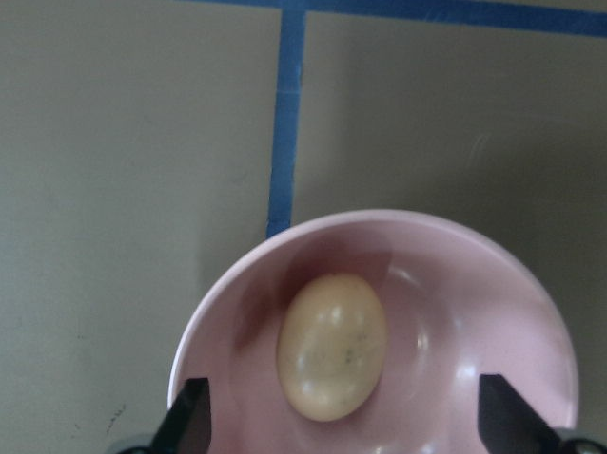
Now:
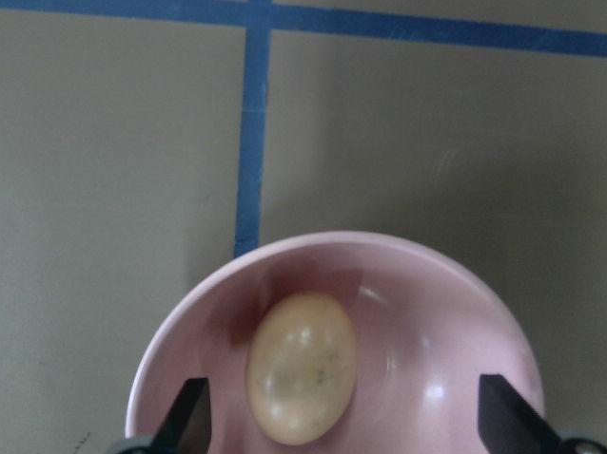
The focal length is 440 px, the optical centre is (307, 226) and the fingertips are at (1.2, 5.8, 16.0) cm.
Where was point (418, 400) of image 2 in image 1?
[447, 382]
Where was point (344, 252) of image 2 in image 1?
[375, 231]
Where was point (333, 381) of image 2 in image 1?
[362, 360]
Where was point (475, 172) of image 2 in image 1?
[508, 156]
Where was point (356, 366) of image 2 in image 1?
[385, 345]
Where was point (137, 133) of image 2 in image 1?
[174, 113]
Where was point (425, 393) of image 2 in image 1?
[455, 375]
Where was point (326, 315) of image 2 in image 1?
[356, 296]
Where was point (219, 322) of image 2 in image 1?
[251, 303]
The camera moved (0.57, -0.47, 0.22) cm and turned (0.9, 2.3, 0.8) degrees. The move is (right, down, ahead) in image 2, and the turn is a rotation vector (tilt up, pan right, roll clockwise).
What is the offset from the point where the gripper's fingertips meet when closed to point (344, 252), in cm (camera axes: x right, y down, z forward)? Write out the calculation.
Same point in image 1: (375, 231)
Lens distortion: small
Corrected for the turn = (375, 231) rotated by (-0.9, -2.3, -0.8) degrees = (357, 237)
Shift in y = 237 − 252 = -15 px
Pixels from centre = 237 − 226 = 11 px
Depth = (focal length × move down − pixels from centre × move ahead) / shift = (440 × (-0.47) − 11 × 0.22) / (-15) = (-206.8 − 2.42) / (-15) = -209.22 / (-15) = 13.9 cm
Right of the camera = (x − centre x) × depth / focal length = (344 − 307) × 13.9 / 440 = 1.2 cm
Down from the camera = (y − centre y) × depth / focal length = (252 − 226) × 13.9 / 440 = 0.8 cm
From the fingertips = (right, down, depth) − fingertips = (1.2, 0.8, 13.9) − (1.2, 5.8, 16.0) = (0.0, -5.0, -2.1) cm
Would the fingertips close on that exact spot? no
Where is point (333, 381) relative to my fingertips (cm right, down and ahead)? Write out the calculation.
Same point in image 1: (362, 360)
Lens distortion: small, but the parallax is too slight for a reliable depth
Estimated depth ≈ 16.3 cm
Right of the camera = (x − centre x) × depth / focal length = (333 − 307) × 16.3 / 440 = 1.0 cm
Down from the camera = (y − centre y) × depth / focal length = (381 − 226) × 16.3 / 440 = 5.7 cm
From the fingertips = (right, down, depth) − fingertips = (1.0, 5.7, 16.3) − (1.2, 5.8, 16.0) = (-0.2, -0.1, 0.3) cm
Would the fingertips close on that exact spot? yes
